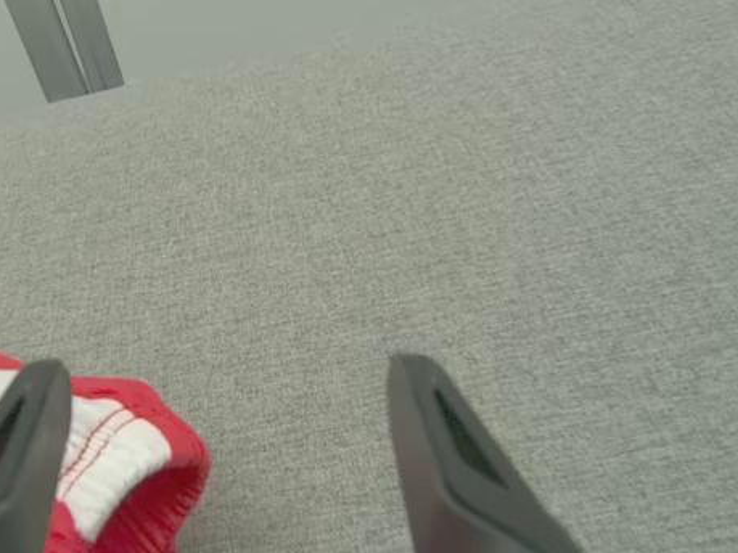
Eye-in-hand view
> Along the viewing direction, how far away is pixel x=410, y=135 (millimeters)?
The depth is 309 millimeters.
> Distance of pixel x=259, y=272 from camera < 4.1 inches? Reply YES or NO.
NO.
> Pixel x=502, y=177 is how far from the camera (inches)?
Somewhere near 11.0 inches.
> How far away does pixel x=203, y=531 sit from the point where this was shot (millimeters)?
185 millimeters.
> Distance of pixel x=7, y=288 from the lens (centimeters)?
25.8 centimeters or so.
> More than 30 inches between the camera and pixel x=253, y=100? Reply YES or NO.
NO.
